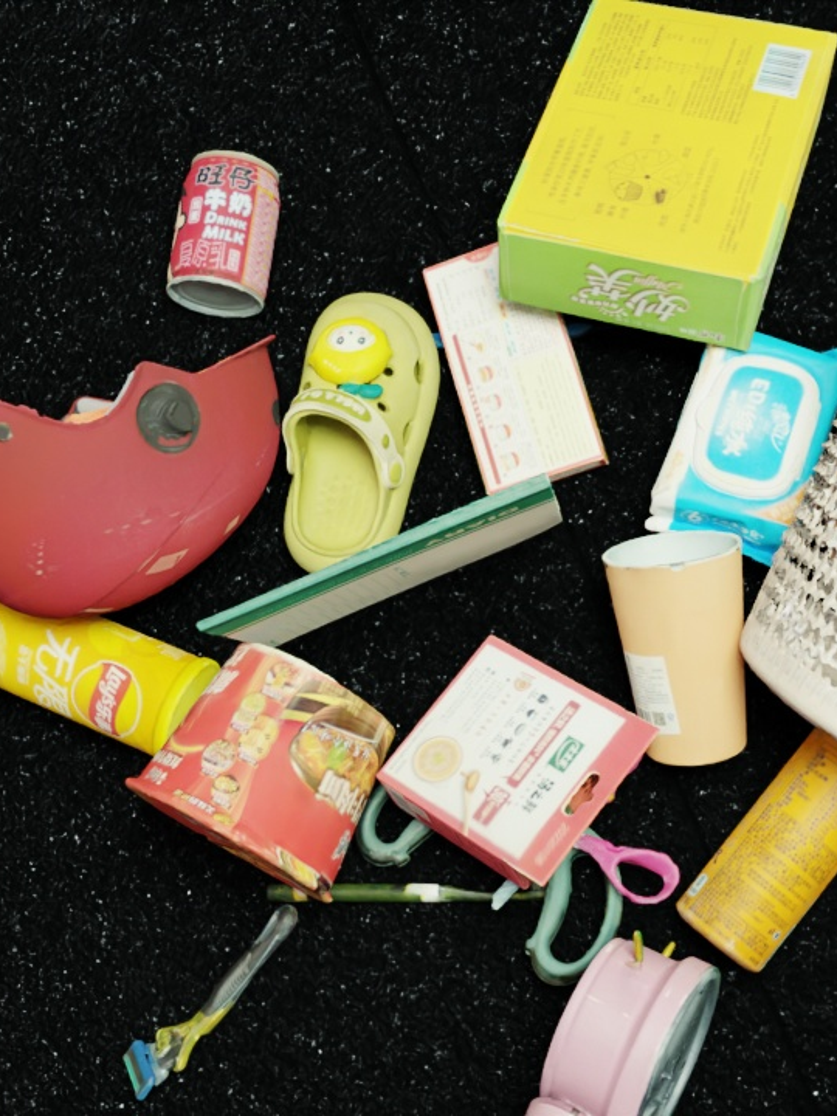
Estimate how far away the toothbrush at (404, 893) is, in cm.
86.5
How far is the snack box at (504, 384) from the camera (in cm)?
90.4
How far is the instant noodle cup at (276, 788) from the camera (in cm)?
84.1
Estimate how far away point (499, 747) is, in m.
0.798
